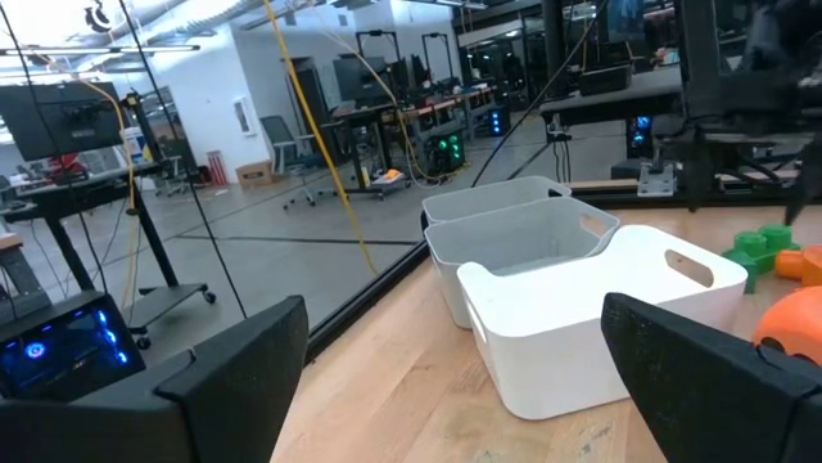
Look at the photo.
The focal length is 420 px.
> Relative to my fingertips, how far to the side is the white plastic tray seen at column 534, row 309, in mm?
right by 103 mm
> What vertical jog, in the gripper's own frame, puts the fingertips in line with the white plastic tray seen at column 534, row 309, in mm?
down by 145 mm
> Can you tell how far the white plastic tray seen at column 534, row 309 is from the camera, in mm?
roughly 395 mm
